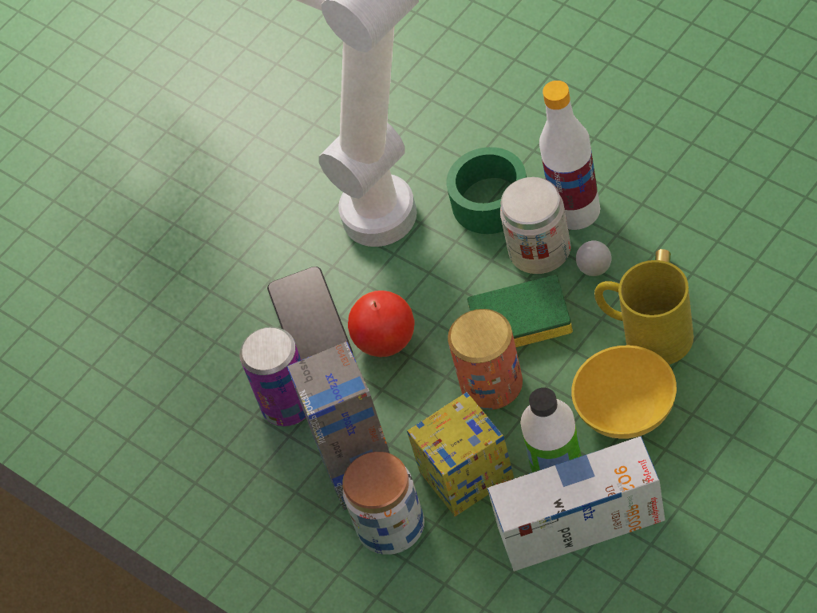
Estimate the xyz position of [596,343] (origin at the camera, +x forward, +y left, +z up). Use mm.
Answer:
(2664, -223, -44)

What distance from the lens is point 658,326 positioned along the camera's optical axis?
2565mm

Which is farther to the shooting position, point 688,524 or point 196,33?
point 196,33

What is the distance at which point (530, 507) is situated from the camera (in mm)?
2448

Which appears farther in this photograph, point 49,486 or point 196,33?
point 196,33

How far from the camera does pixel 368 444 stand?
8.224 feet

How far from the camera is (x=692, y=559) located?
97.72 inches

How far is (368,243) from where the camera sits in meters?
2.79

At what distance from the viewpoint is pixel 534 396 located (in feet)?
8.07

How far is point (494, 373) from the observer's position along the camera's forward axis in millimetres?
2571

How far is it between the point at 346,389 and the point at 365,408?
0.03 m

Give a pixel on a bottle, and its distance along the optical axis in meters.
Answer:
(569, 158), 2.650 meters

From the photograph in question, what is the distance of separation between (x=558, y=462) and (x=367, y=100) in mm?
462

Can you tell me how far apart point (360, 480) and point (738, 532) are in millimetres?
423

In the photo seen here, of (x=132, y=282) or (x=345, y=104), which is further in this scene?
(x=132, y=282)

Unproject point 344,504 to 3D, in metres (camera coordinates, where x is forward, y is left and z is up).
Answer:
(2.580, 0.074, -0.227)

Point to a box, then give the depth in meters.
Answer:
(578, 504), 2.441 meters

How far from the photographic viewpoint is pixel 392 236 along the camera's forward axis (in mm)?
2783

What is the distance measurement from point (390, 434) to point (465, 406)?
14.2 cm
